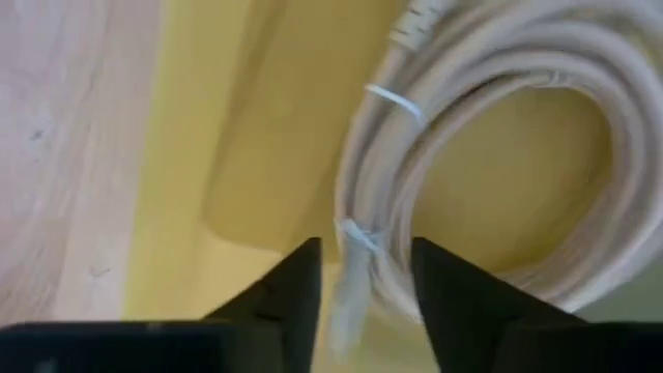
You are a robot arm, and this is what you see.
Tell me the distance from the viewpoint to the point at (148, 91). 12.2 cm
Which has the lower depth value, the point at (66, 297) or the point at (415, 278)? the point at (415, 278)
Which has more distance from the camera: the point at (384, 221) or the point at (296, 352)? the point at (384, 221)
I need to know: is the point at (82, 175) nearer the camera than the point at (85, 267) is? yes
How far are the point at (85, 267) and the point at (415, 278) from each other? 15.7 cm
If you measured straight from the point at (296, 352) to the point at (384, 221) with a ruler, what would you get? 5.9 cm
